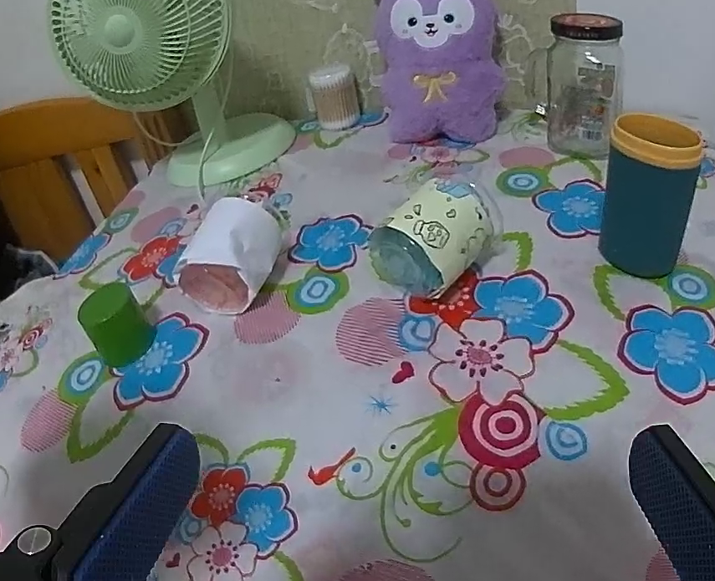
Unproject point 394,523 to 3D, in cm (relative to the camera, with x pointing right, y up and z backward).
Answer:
(1.7, -12.1, -24.8)

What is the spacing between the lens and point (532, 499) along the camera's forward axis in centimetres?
23.9

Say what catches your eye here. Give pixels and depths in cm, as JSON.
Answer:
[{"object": "upright teal cup", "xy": [651, 195], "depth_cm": 29.6}]

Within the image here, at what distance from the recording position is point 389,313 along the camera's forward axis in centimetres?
36.7

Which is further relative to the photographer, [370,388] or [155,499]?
[370,388]

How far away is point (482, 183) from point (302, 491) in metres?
0.34

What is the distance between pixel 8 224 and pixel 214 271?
0.92 m

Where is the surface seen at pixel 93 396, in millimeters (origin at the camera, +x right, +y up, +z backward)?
(-209, -83, -360)

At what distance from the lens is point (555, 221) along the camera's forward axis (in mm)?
413

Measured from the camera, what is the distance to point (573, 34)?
40.8cm

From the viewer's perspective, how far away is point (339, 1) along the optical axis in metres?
0.58

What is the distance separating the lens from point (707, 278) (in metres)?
0.33

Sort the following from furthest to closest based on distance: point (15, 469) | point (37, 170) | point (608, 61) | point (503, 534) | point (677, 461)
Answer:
point (37, 170) → point (608, 61) → point (15, 469) → point (503, 534) → point (677, 461)

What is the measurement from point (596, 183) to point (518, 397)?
0.27 metres

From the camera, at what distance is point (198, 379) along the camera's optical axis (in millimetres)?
354

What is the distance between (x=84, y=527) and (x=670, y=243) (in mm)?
369

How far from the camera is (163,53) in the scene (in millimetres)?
456

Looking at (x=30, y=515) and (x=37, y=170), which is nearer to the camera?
(x=30, y=515)
